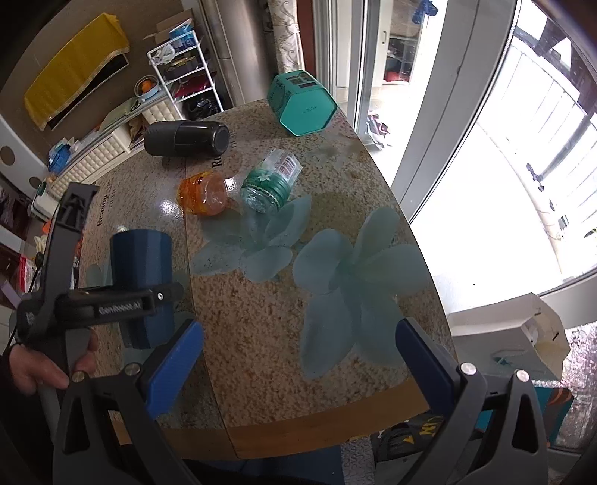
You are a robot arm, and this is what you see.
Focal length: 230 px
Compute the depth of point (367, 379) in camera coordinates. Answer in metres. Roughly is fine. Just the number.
0.24

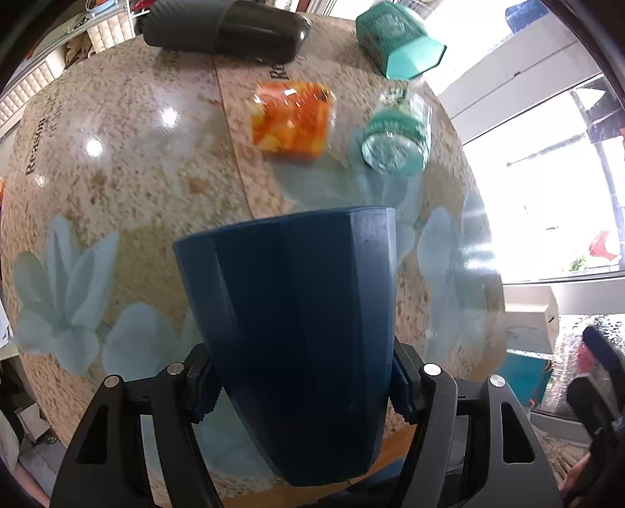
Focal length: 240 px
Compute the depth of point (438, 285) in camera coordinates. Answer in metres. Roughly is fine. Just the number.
0.30

